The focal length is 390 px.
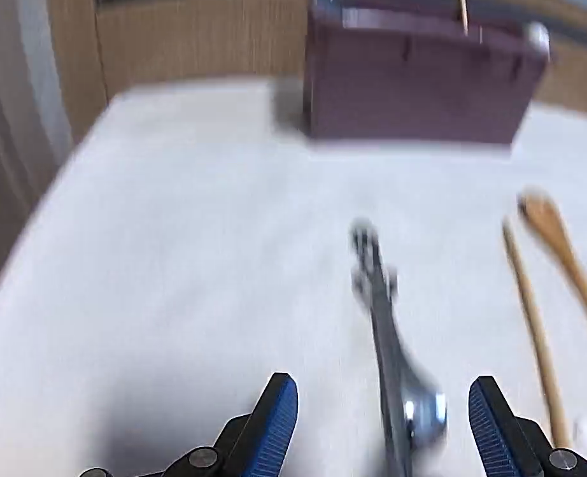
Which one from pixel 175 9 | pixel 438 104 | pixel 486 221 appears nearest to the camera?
pixel 486 221

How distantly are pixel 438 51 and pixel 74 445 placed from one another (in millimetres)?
302

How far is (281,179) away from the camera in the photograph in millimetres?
259

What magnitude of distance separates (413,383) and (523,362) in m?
0.061

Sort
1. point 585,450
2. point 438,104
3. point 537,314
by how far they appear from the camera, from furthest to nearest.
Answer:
point 438,104
point 537,314
point 585,450

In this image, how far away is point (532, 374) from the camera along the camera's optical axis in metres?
0.158

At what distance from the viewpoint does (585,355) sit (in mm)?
162

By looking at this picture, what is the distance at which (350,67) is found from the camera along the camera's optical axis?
24.0 centimetres

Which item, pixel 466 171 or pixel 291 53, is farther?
pixel 291 53

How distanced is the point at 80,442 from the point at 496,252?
0.812ft

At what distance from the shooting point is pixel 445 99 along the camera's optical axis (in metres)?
0.260

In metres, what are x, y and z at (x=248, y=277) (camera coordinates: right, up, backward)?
(-0.023, -0.020, -0.201)

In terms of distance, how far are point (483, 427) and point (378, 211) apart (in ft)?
0.549

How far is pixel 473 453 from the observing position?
0.442ft

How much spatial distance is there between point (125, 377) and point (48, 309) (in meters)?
0.067

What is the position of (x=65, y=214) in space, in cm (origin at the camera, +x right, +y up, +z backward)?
(-15.6, 2.0, -23.2)

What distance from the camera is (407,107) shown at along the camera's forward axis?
0.265 metres

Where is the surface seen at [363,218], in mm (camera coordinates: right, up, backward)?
(42, 12, -233)

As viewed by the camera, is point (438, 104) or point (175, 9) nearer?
point (438, 104)

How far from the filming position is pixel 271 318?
0.185 m

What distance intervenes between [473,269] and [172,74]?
0.353m

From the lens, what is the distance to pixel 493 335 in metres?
0.175

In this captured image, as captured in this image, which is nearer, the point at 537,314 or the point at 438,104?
the point at 537,314
